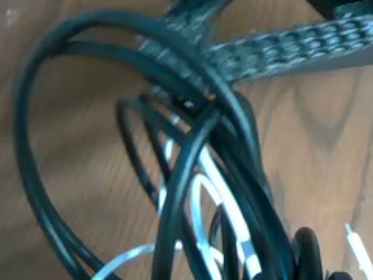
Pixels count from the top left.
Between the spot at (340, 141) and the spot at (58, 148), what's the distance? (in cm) approx. 20.0 cm
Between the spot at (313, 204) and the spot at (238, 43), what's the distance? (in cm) approx. 22.8 cm
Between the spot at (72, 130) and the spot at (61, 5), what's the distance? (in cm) approx. 11.8 cm
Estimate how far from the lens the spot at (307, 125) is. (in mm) approx. 380 mm
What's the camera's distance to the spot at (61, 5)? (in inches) approx. 17.0 in
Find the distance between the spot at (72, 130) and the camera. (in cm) approx. 37.4 cm
